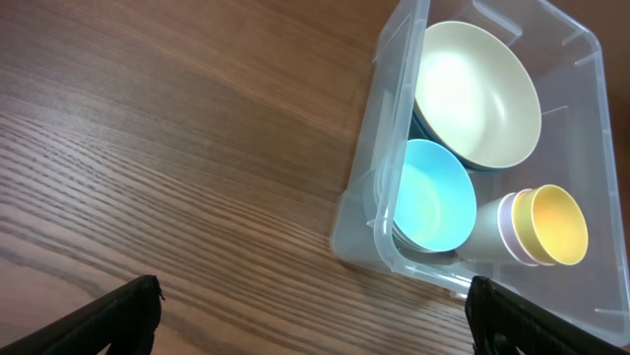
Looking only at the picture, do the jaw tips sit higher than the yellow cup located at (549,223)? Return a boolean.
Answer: False.
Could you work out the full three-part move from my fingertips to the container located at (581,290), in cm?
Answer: The fingertips need to go 27.5 cm right, 17.5 cm down and 17.2 cm forward.
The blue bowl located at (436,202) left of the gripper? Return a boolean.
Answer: False
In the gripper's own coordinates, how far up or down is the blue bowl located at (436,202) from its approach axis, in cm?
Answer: The up/down move of the end effector in its own frame that lines it up with the blue bowl located at (436,202) is 11.7 cm down.
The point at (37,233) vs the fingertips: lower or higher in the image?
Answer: The point at (37,233) is higher in the image.
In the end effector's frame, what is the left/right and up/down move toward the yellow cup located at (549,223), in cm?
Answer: The alignment correction needed for the yellow cup located at (549,223) in the tool frame is 23.2 cm right and 10.5 cm down.
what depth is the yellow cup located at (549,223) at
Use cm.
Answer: Around 31.3 cm.
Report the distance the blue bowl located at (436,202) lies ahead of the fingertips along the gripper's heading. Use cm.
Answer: That'd be 25.2 cm.
